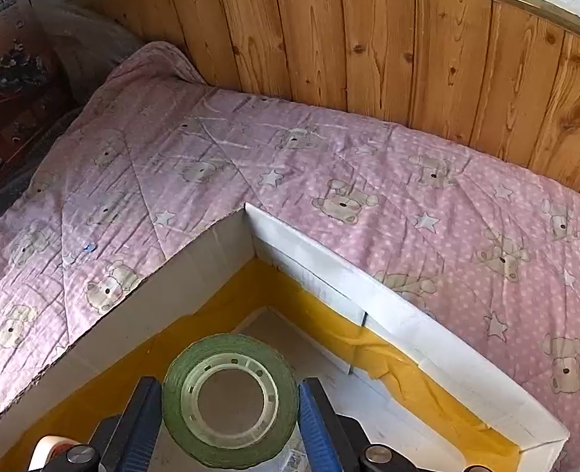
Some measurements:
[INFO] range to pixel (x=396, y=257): 32.8cm
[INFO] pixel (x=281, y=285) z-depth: 25.0cm
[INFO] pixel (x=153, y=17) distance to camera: 50.6cm
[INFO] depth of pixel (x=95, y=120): 50.5cm
